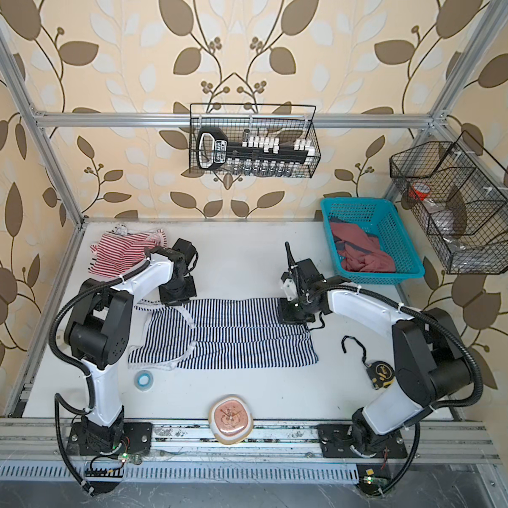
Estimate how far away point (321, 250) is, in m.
1.134
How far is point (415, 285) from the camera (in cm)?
108.1
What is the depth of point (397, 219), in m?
1.091
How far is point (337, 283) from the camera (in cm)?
67.0
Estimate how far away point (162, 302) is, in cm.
85.4
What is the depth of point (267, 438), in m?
0.767
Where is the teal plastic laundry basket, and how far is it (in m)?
(370, 236), 1.164 m
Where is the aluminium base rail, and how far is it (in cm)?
(465, 442), 76.8 cm
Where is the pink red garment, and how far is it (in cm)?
(354, 259), 105.8 cm
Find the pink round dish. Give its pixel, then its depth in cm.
(231, 420), 76.0 cm
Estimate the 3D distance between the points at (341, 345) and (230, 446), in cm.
42.3
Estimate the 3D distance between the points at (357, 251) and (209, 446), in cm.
77.9
